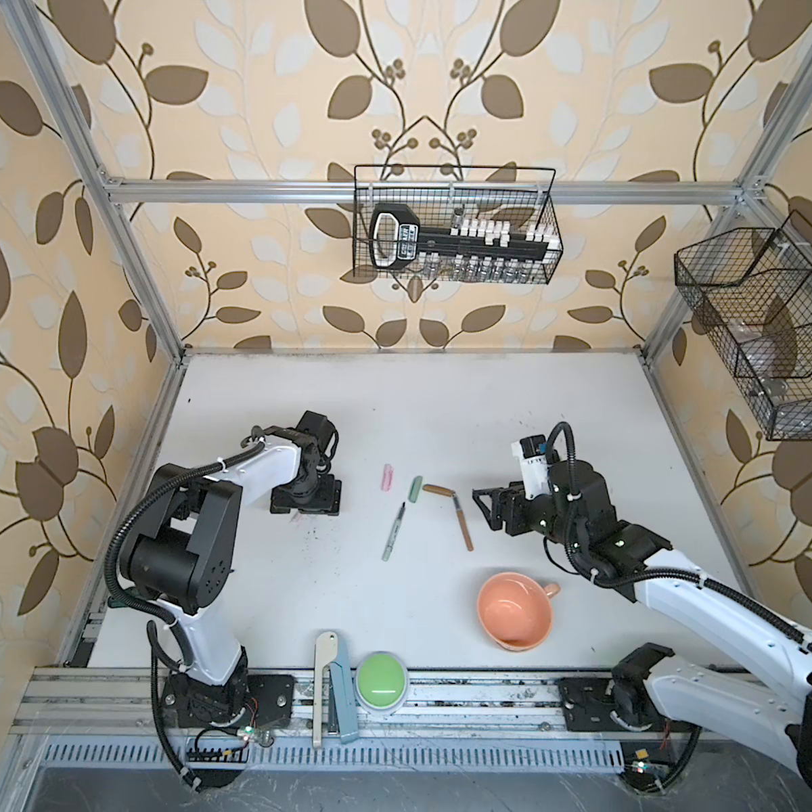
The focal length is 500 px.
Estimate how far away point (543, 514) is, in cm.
70.9
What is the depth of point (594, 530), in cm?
62.9
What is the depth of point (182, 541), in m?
0.511
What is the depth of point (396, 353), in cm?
126.5
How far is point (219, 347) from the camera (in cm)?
126.7
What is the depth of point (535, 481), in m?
0.734
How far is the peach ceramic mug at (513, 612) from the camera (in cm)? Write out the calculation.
Endpoints: (475, 602), (551, 621)
Real size ≈ 12.0 cm
Size in pixels = √((551 - 475)² + (621 - 602)²) = 78 px
Distance from the camera = focal length × real size / size in pixels = 500 × 12.0 / 78 = 76.9 cm
